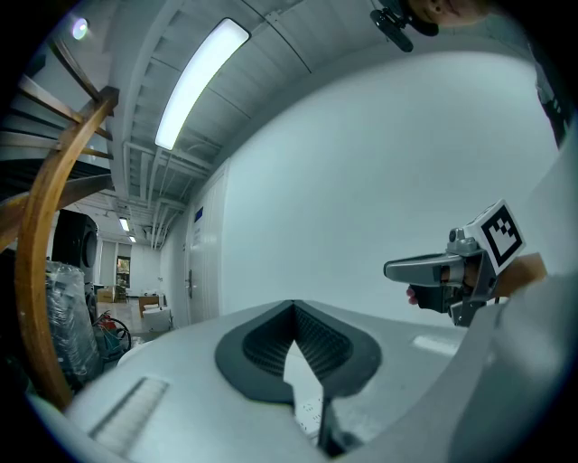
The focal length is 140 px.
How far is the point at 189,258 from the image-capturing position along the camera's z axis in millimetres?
1410

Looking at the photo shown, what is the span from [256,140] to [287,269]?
3.009 feet

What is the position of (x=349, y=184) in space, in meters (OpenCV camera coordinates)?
(0.206, -0.167, 0.438)

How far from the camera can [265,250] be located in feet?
2.077

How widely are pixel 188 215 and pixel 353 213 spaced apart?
2150 mm

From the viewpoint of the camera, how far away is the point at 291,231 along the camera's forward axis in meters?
0.558

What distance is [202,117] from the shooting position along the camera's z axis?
959 mm

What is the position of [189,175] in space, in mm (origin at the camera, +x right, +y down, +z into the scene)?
(-1354, -756, 1517)

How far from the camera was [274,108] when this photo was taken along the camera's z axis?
2.760 feet

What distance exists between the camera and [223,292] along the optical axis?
815mm

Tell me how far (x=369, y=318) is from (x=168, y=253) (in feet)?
12.973

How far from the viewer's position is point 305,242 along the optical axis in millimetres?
510

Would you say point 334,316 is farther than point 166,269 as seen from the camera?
No

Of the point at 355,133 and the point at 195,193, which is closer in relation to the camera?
the point at 355,133

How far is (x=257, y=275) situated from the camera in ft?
2.097

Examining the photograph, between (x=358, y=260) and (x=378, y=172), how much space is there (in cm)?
29.5

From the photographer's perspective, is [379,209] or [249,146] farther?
[249,146]

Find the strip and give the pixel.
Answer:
(309, 413)
